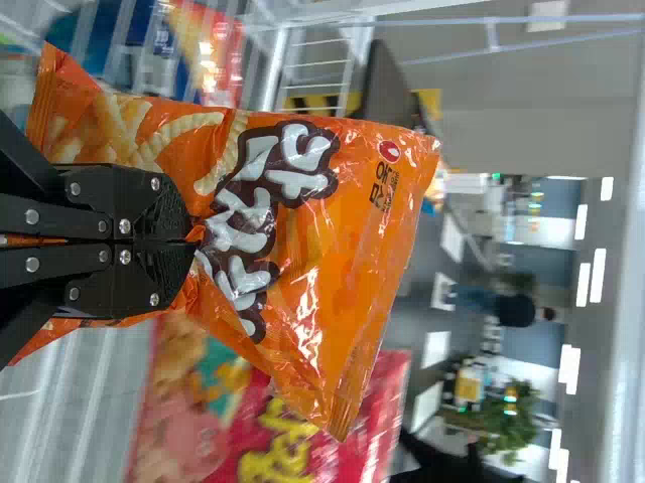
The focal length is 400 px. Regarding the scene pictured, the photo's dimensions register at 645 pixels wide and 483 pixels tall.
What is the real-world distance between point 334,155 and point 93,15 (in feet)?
1.16

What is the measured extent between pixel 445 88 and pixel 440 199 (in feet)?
1.50

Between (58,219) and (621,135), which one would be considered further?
(621,135)

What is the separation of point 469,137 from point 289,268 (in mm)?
1821

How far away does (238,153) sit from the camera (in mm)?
185

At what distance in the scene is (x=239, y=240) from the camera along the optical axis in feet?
0.57

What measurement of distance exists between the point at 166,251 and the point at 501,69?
1.63 meters

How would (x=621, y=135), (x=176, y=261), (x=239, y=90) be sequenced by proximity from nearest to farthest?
1. (x=176, y=261)
2. (x=239, y=90)
3. (x=621, y=135)

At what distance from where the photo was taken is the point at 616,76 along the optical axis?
130.5 centimetres

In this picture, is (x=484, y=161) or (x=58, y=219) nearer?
(x=58, y=219)

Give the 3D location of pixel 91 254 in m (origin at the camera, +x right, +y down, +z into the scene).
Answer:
(-0.069, 0.004, 0.116)

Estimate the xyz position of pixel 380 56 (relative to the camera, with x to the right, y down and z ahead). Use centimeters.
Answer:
(16.4, -56.1, 121.1)

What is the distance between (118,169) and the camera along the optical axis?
0.13 m

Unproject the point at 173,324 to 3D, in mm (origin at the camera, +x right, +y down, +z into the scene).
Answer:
(-126, 71, 327)

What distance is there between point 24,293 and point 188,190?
3.34 inches

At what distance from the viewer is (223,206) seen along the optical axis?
0.581 ft

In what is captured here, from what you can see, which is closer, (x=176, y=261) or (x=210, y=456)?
(x=176, y=261)

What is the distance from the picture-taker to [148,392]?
0.32 meters

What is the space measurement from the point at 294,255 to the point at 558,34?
5.189 ft

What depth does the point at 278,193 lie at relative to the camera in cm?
17.6

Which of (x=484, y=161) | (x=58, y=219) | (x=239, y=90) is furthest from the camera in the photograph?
(x=484, y=161)

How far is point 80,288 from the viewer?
112mm

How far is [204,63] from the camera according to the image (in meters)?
0.40
